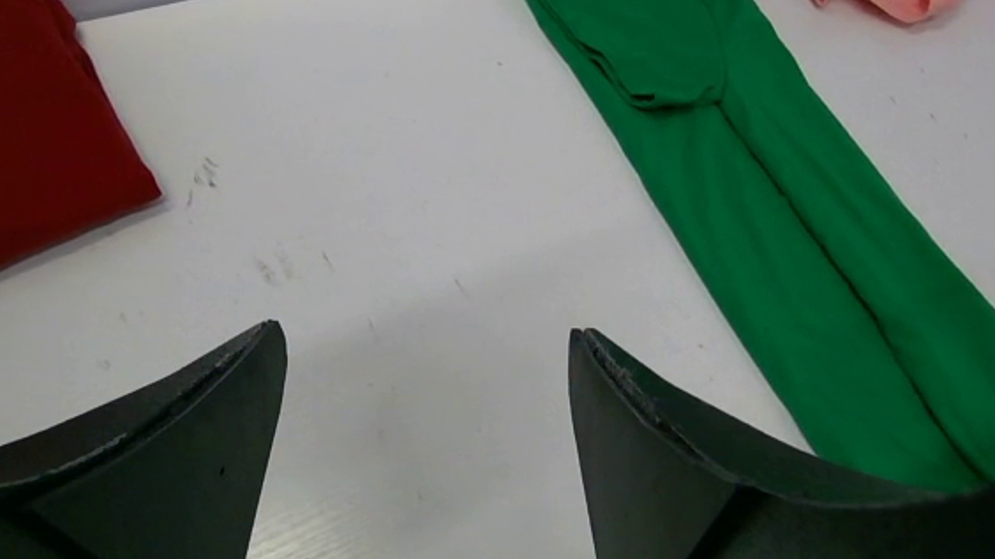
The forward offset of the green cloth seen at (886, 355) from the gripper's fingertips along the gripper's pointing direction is 0.161 metres.
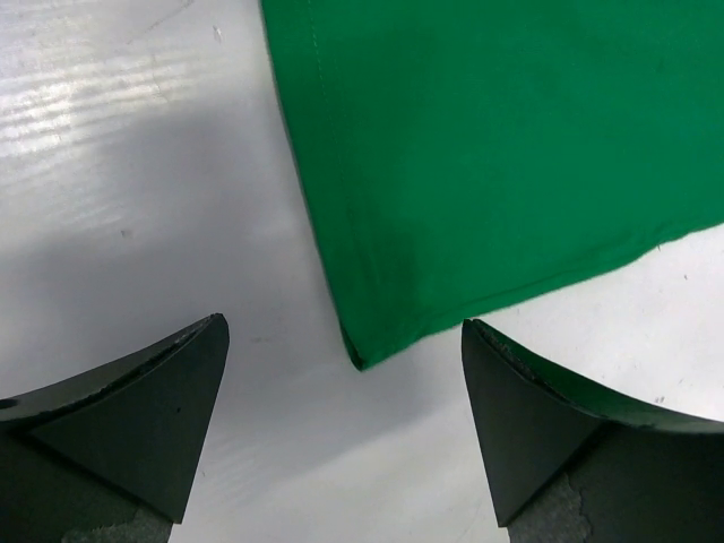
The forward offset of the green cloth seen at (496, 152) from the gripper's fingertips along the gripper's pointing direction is 0.069 metres.
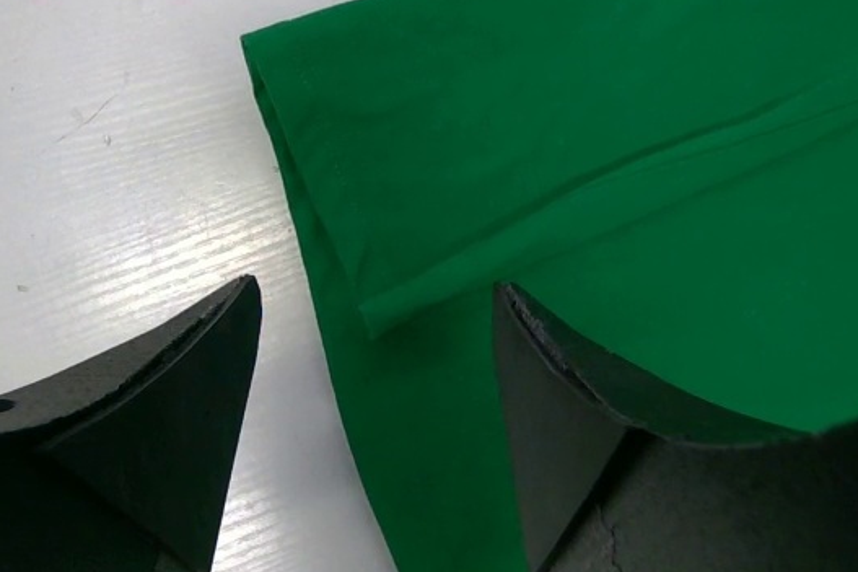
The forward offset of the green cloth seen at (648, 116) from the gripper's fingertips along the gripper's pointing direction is 0.133 metres.
